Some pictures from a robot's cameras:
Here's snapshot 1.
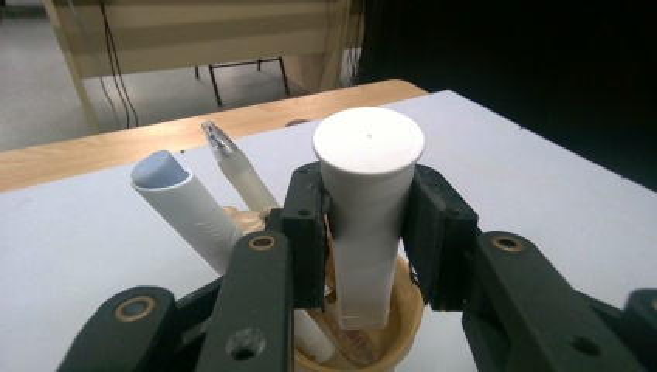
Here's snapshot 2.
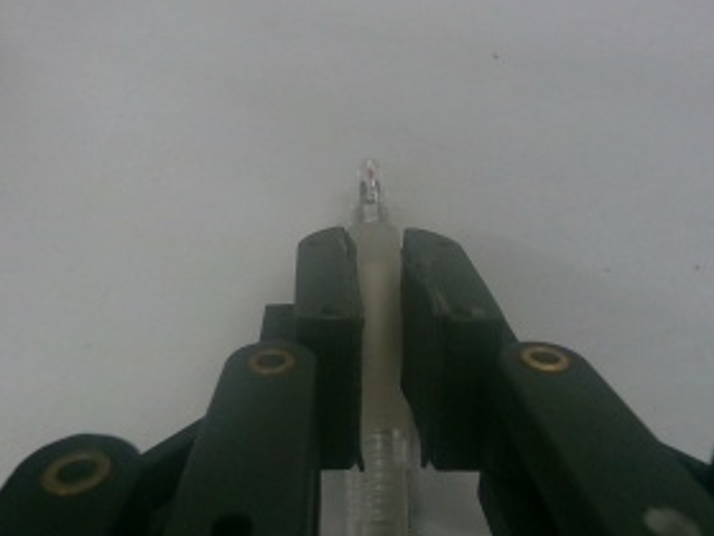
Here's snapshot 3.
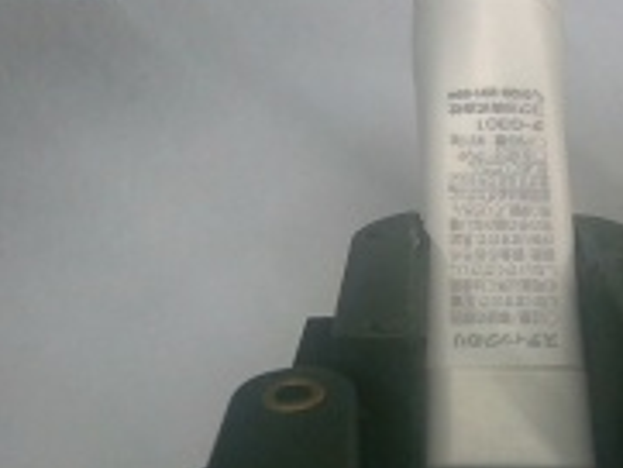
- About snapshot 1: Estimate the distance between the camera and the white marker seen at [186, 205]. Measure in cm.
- about 8.1 centimetres
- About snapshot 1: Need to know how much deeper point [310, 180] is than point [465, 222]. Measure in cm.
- about 2.1 centimetres
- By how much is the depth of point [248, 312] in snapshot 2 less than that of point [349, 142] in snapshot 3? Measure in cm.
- 5.5 centimetres
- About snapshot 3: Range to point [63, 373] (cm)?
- about 14.6 centimetres
